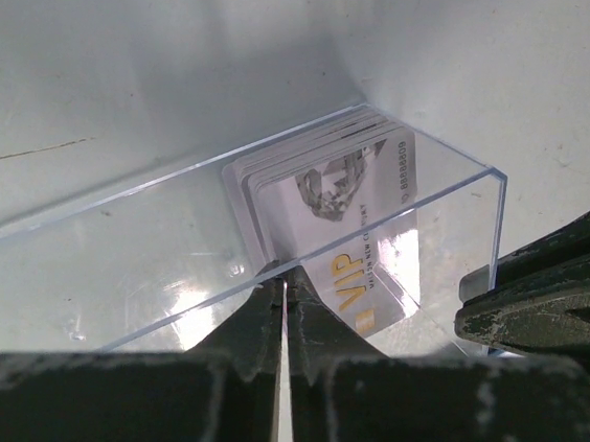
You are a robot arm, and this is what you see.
The surface at (305, 280) is how far from the camera? Measure in inches. Use a full sentence. Answer: Seen from the camera, the surface at (305, 280) lies at a depth of 5.1 inches.
The surface at (59, 53) is how far from the camera? Measure in inches. Use a full sentence. Answer: Seen from the camera, the surface at (59, 53) lies at a depth of 4.5 inches.
The surface at (248, 361) is how far from the camera? Measure in inches. Use a full sentence. Answer: Seen from the camera, the surface at (248, 361) lies at a depth of 2.9 inches.
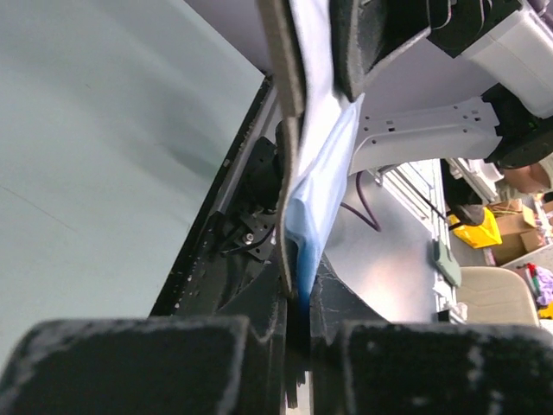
The surface at (533, 20) is how far from the camera? Measure in inches. Use a full sentence. Answer: Seen from the camera, the surface at (533, 20) lies at a depth of 10.8 inches.
The surface at (2, 165) is how far from the camera? Measure in inches. Use a full sentence. Answer: Seen from the camera, the surface at (2, 165) lies at a depth of 13.3 inches.
The surface at (65, 86) is how far from the camera? Measure in inches. Use a full sentence. Answer: Seen from the camera, the surface at (65, 86) lies at a depth of 16.1 inches.
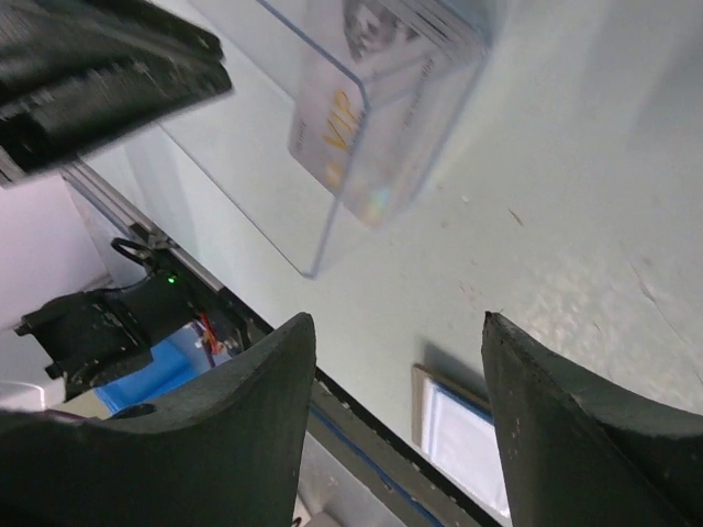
The surface at (33, 171) is how far from the camera? Measure in inches. Use a full sentence. Answer: Seen from the camera, the surface at (33, 171) lies at a depth of 6.9 inches.
The surface at (126, 382) is how far from the camera? Measure in inches. Use a full sentence. Answer: Seen from the camera, the surface at (126, 382) lies at a depth of 28.1 inches.
The surface at (26, 73) is how far from the camera? Measure in inches. Use a full sentence. Answer: Seen from the camera, the surface at (26, 73) lies at a depth of 6.4 inches.
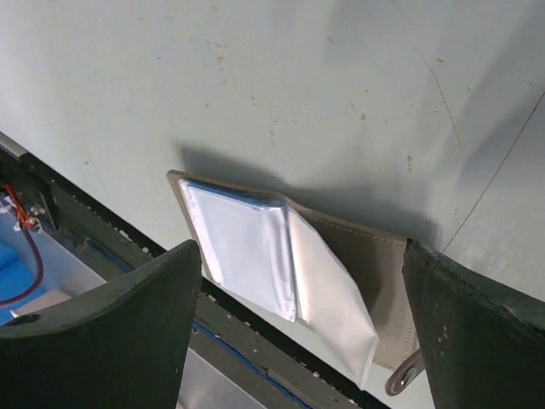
The surface at (13, 142) is how far from the camera? Measure in inches. Use a full sentence. Answer: Seen from the camera, the surface at (13, 142) lies at a depth of 16.0 inches.
The surface at (460, 11) is how far from the camera? Measure in inches. Use a full sentence. Answer: Seen from the camera, the surface at (460, 11) lies at a depth of 4.5 inches.
The surface at (294, 155) is how far from the camera? Measure in inches. Use a full sentence. Answer: Seen from the camera, the surface at (294, 155) lies at a depth of 7.4 inches.
